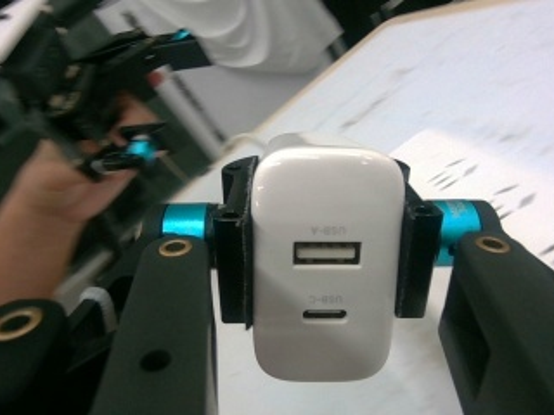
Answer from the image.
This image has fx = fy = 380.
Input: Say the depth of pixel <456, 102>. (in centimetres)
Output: 33.3 cm
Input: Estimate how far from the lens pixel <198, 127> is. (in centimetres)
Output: 213.0 cm
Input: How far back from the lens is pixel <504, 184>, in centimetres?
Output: 19.6 cm
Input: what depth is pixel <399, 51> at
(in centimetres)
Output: 49.7 cm
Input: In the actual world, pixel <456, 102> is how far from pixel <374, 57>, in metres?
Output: 0.233 m
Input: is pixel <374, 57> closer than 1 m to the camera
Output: Yes
